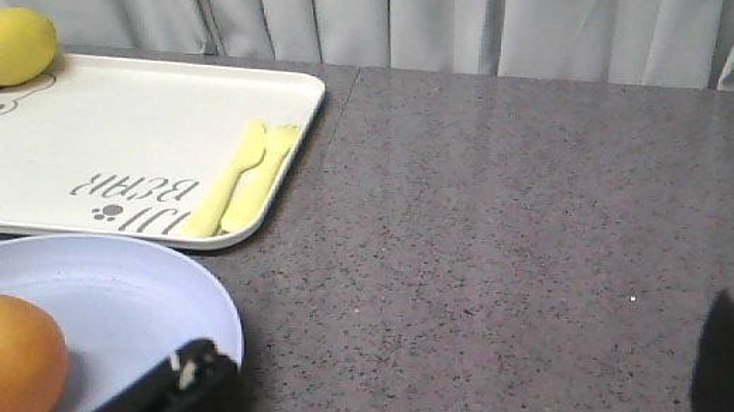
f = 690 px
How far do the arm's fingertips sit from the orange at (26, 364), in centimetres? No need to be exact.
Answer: 28 centimetres
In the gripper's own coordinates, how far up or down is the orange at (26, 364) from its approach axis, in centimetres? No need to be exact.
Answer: 11 centimetres down
